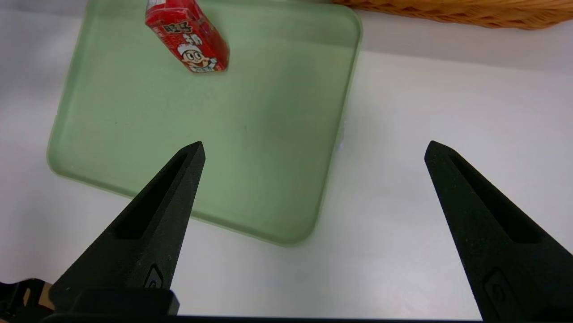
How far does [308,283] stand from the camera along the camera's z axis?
30.5 centimetres

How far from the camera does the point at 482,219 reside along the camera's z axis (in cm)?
8.1

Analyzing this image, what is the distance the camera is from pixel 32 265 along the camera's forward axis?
0.394 meters

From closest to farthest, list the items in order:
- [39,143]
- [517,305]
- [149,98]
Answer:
[517,305]
[149,98]
[39,143]

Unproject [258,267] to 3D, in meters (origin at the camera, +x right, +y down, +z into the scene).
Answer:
(-0.034, 0.115, 0.320)

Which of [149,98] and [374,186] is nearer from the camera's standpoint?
[374,186]

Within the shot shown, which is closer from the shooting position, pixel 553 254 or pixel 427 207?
pixel 553 254

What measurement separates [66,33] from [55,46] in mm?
25

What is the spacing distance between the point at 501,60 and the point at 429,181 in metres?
0.139

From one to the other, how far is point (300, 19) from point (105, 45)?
0.276 meters

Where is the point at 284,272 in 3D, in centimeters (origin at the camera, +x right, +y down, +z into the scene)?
(-0.5, 11.7, 31.2)

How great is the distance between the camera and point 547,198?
0.264m

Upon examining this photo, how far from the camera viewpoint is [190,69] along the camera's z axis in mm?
345

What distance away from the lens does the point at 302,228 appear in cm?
31.1

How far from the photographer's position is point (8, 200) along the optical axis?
1.363 ft

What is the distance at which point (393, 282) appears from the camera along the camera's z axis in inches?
11.27

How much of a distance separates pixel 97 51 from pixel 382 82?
38.6cm

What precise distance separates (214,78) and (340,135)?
0.555ft

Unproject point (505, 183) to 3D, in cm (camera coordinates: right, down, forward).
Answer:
(20.5, 1.9, 27.3)

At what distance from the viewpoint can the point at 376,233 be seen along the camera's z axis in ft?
0.967

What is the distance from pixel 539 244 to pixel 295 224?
25.3 cm

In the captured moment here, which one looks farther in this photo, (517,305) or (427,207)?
(427,207)

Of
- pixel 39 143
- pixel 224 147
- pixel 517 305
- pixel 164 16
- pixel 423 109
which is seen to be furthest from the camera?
pixel 39 143
